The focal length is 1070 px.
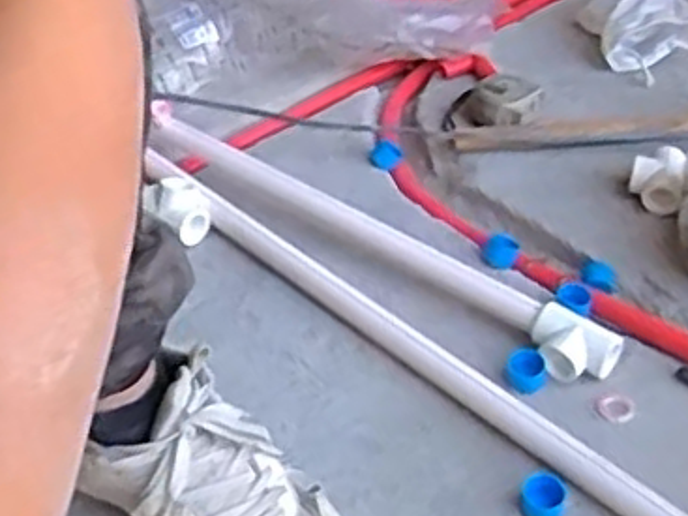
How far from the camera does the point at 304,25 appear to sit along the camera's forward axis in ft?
3.91

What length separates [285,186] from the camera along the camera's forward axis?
3.261 ft

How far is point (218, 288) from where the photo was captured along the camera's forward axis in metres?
0.94

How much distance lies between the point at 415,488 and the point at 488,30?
0.61 m

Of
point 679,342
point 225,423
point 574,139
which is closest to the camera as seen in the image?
point 225,423

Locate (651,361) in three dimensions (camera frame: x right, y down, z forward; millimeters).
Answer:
(239, 79, 836)

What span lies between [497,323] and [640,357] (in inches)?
4.48

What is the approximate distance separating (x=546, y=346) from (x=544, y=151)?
0.29m

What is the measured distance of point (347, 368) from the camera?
2.819ft

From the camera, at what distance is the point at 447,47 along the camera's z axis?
117.6cm

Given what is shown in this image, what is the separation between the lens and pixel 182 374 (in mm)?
692

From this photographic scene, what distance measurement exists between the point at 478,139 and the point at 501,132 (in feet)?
0.08

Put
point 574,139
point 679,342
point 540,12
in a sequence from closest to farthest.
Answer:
point 679,342
point 574,139
point 540,12

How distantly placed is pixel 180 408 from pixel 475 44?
643 mm

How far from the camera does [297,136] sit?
107.0cm

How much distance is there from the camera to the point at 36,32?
28.2 cm

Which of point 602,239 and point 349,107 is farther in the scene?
point 349,107

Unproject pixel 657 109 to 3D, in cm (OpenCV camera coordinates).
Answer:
(33.4, -15.8, 112.5)

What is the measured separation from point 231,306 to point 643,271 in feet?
1.17

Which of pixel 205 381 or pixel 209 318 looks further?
pixel 209 318

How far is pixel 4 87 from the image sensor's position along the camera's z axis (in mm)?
288

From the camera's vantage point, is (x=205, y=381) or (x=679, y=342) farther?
(x=679, y=342)

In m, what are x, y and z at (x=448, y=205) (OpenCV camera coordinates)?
(0.104, -0.053, 1.057)
